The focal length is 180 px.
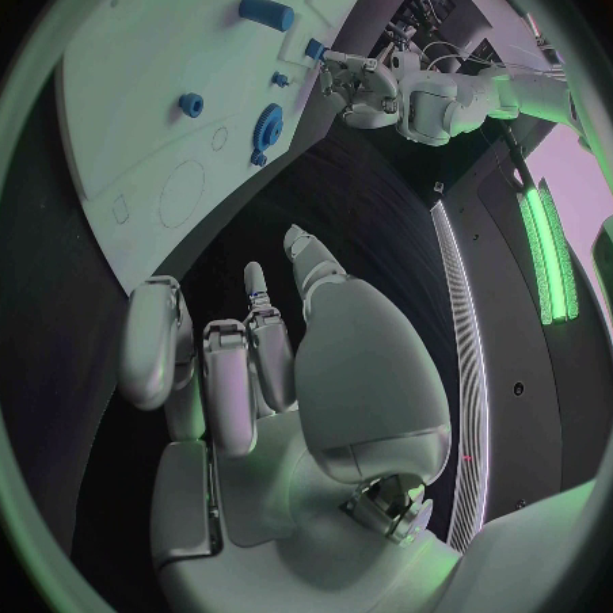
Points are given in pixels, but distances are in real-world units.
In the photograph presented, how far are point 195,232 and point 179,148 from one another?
0.396 ft

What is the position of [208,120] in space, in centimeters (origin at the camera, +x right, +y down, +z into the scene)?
(-8.9, -13.5, 11.7)

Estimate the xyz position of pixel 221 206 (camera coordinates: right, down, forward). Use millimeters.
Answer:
(-133, -125, 252)

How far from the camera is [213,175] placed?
0.593 ft

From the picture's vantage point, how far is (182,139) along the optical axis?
0.347 feet

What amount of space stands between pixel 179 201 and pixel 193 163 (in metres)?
0.035

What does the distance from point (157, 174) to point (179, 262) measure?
0.130 m

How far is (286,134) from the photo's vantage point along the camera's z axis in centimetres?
30.6

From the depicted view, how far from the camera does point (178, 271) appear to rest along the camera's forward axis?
0.223 meters

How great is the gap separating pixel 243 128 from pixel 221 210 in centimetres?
11.7

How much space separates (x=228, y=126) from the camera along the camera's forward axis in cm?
14.9

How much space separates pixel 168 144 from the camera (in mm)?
96

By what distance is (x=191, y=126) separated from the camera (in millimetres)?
107

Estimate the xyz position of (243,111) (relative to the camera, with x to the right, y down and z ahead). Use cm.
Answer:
(-7.1, -17.4, 15.2)

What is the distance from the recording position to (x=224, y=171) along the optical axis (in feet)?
0.644

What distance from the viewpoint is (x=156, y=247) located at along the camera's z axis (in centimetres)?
14.9

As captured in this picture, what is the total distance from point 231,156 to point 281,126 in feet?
0.307

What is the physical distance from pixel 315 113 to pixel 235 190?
0.313 metres
